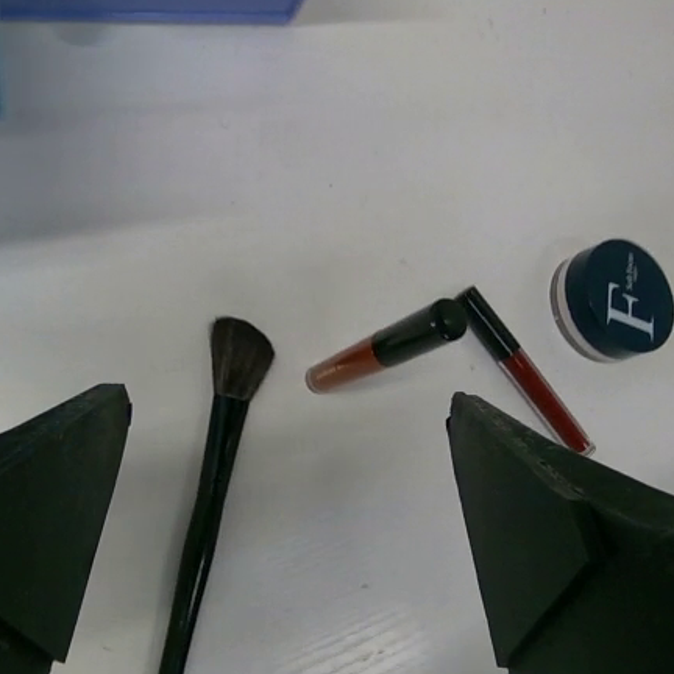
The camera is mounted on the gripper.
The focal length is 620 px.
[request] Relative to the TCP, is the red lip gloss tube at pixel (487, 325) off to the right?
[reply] yes
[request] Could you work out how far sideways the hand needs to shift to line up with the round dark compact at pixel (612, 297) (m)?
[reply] right by 0.161m
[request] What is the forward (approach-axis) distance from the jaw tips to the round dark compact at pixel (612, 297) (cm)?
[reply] 13.5cm
